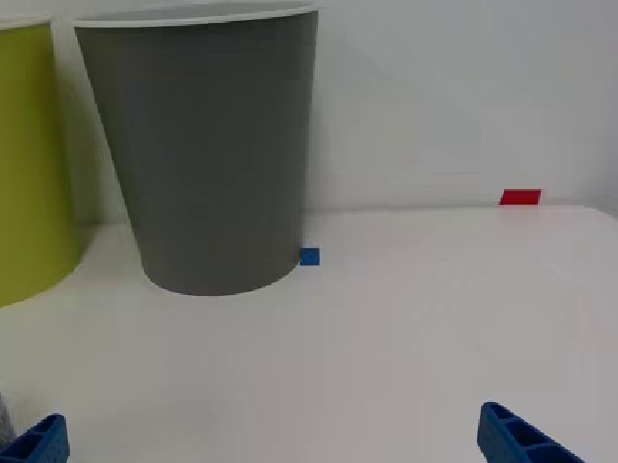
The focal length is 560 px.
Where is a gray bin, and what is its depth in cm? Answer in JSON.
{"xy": [208, 137], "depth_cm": 41.7}
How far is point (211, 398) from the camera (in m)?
0.38
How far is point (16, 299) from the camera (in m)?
0.51
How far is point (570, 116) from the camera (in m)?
0.60
